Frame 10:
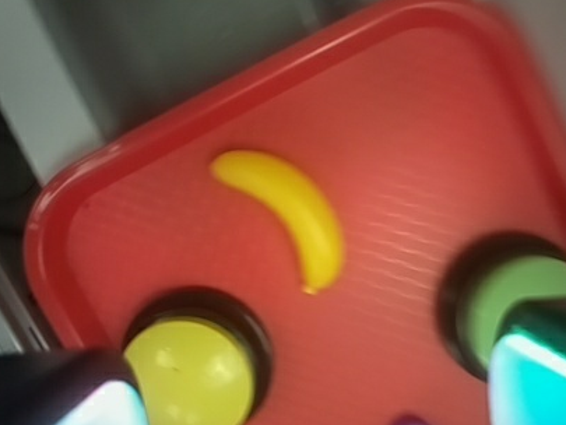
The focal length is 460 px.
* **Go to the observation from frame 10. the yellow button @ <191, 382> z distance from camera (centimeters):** 23.6
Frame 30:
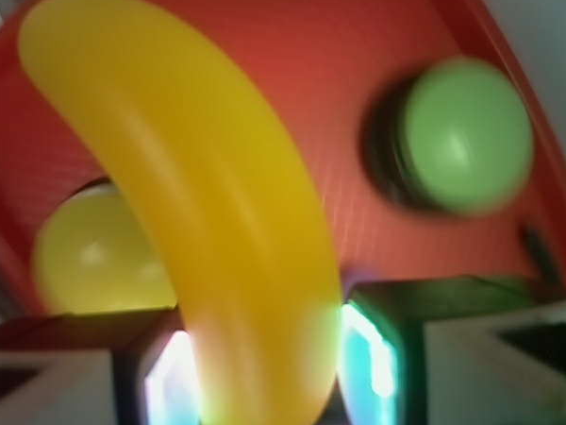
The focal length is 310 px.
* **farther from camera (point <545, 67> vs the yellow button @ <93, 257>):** point <545, 67>
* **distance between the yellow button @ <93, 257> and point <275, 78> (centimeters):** 12.5
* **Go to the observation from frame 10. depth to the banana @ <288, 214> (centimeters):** 24.5
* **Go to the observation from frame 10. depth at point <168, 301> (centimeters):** 26.5
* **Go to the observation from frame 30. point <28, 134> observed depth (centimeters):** 15.2
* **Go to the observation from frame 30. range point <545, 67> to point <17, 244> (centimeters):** 32.6
